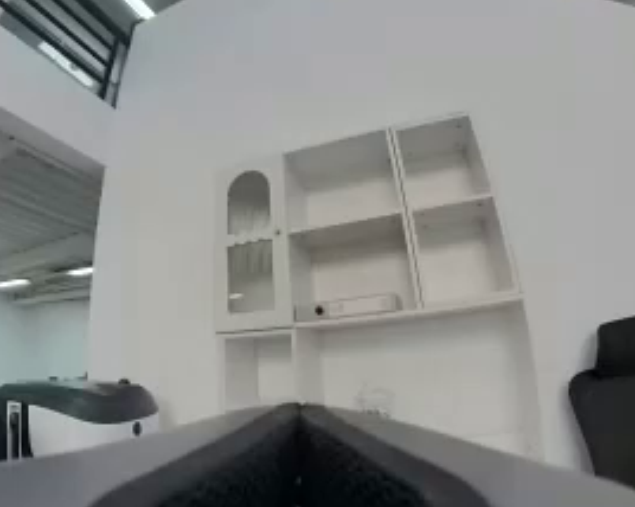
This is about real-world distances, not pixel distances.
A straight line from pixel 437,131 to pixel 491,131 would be 0.30m long.
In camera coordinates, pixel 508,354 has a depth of 1.15m.
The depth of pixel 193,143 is 1.85m.
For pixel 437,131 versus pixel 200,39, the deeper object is pixel 200,39.
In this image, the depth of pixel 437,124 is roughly 1.19m.
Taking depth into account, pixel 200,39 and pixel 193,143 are 0.89m apart.
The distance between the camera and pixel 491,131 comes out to 1.35m.
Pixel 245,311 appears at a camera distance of 1.22m.
